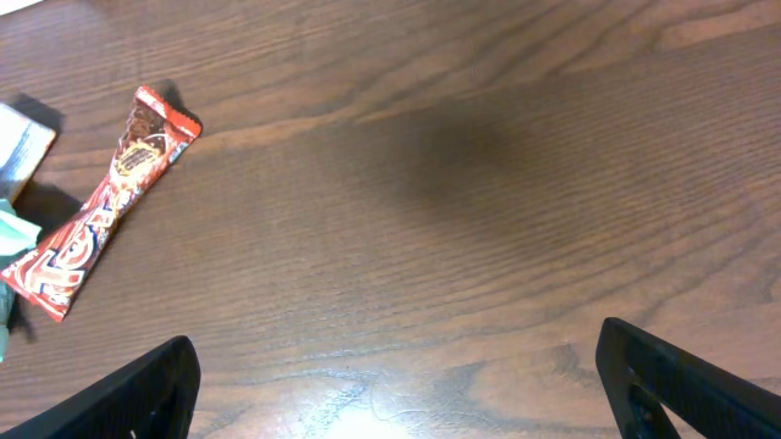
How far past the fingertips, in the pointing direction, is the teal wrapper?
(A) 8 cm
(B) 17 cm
B
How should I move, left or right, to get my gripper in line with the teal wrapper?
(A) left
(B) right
A
